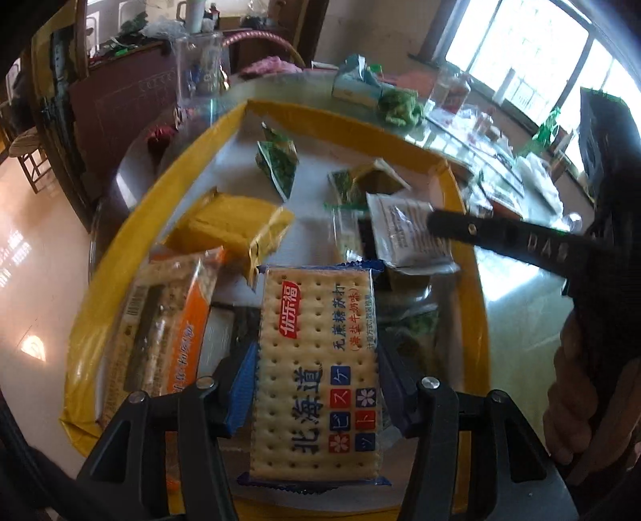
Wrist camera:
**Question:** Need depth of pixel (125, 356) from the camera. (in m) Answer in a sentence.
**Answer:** The camera depth at pixel (125, 356) is 0.089 m.

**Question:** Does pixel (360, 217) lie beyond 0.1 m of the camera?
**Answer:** Yep.

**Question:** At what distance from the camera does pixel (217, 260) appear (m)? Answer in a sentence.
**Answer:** The camera sees pixel (217, 260) at a depth of 0.119 m.

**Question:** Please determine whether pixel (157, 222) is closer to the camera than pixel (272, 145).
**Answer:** Yep.

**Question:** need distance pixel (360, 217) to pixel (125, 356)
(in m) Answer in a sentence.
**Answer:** The distance separating pixel (360, 217) and pixel (125, 356) is roughly 0.174 m.

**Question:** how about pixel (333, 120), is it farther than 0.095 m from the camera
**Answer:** Yep.

